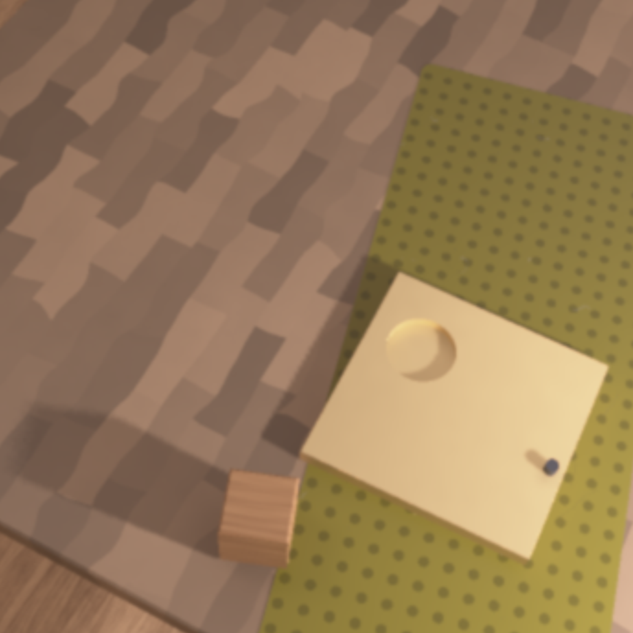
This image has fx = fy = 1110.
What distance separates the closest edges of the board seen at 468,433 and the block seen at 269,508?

3.3 centimeters

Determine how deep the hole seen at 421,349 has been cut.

0.8 centimeters

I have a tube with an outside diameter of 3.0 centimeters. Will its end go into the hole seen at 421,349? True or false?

true

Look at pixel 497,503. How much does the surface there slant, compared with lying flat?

0 deg

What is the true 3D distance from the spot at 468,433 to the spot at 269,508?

16.4 centimeters

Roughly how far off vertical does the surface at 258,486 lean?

90 deg

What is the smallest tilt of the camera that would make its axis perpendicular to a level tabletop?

30 deg

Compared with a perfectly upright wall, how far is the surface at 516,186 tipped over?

90 deg

